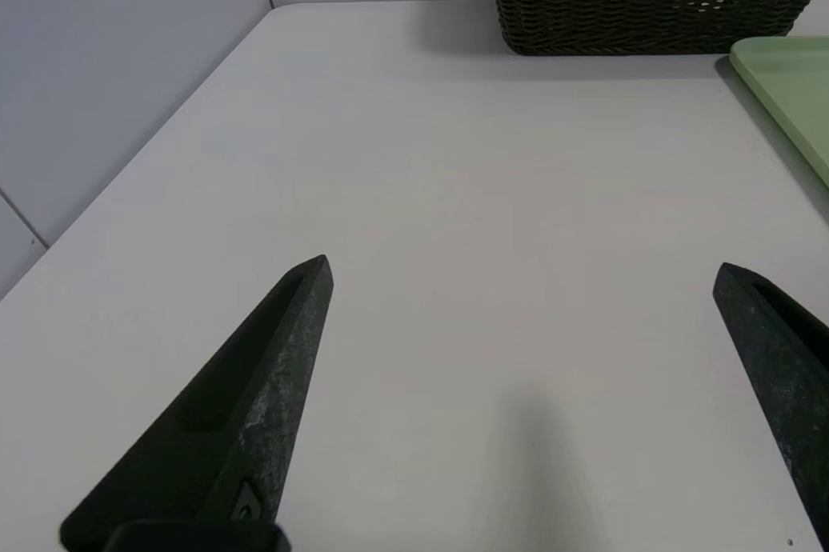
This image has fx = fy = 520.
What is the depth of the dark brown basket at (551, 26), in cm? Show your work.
Physical size ≈ 23.1 cm
Opposite edges: (502, 27), (790, 27)
Apparent size = 790 − 502 = 288 px
Depth = focal length × physical size ÷ apparent size = 520 × 23.1 ÷ 288 = 41.7 cm
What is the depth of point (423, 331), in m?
0.231
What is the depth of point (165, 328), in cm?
23.8
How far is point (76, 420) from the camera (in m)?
0.206
